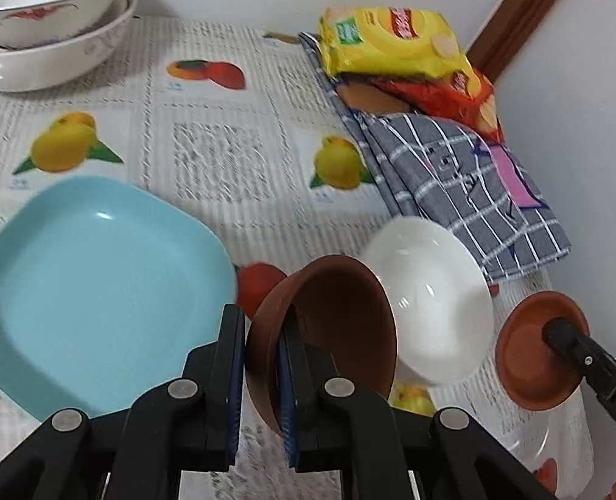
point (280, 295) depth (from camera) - 113 mm
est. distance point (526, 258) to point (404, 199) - 184 mm
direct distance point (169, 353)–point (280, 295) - 117 mm
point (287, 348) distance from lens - 98 mm
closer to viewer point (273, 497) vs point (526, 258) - point (273, 497)
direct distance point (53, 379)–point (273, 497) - 145 mm
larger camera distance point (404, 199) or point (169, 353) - point (404, 199)
